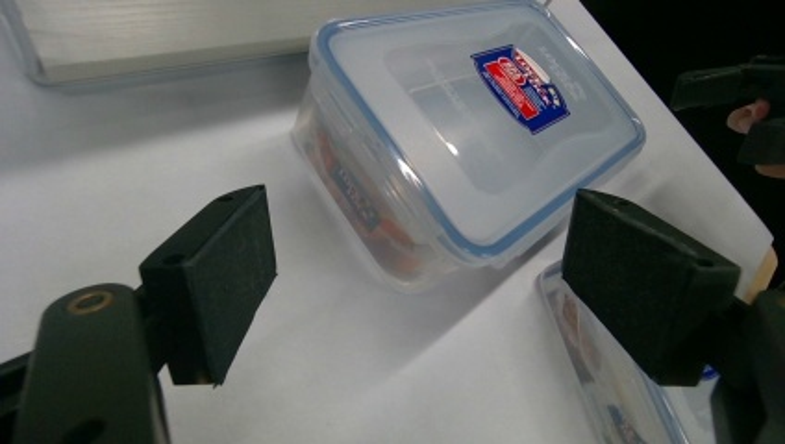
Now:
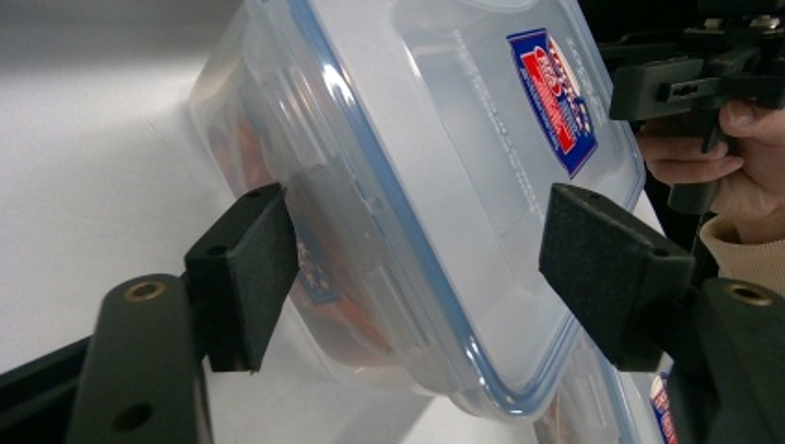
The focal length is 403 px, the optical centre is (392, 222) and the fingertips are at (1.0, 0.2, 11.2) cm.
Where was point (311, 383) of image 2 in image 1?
[379, 291]
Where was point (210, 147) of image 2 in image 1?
[305, 153]
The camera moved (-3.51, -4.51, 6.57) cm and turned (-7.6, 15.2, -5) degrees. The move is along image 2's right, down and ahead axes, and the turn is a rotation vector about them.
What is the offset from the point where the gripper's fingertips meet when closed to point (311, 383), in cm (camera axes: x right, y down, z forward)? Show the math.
Match in image 1: (379, 291)
Lens distortion: small
Corrected for the turn = (379, 291) rotated by (7.6, -15.2, 5) degrees = (265, 232)
Disparity in y = 232 - 383 = -151 px
Pixels from centre = 232 - 222 = 10 px
Depth = (focal length · move down - pixels from centre · move ahead) / disparity = (403 · (-4.51) - 10 · 6.57) / (-151) = (-1817.53 - 65.7) / (-151) = -1883.23 / (-151) = 12.5 cm
Right of the camera = (x - centre x) · depth / focal length = (311 - 392) · 12.5 / 403 = -2.5 cm
Down from the camera = (y - centre y) · depth / focal length = (383 - 222) · 12.5 / 403 = 5.0 cm
From the fingertips = (right, down, depth) - fingertips = (-2.5, 5.0, 12.5) - (1.0, 0.2, 11.2) = (-3.5, 4.8, 1.3) cm
Between the fingers? no
